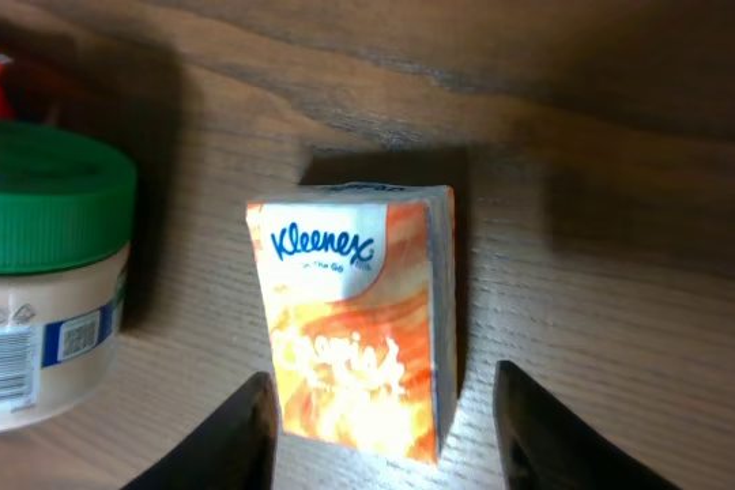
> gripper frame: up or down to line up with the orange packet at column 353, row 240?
up
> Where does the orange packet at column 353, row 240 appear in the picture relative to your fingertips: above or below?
above
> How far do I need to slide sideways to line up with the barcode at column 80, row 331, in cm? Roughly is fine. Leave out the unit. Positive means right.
-9
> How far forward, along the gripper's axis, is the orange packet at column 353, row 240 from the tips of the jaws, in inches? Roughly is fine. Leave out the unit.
1
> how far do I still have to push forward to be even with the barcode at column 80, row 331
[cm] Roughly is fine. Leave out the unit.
4
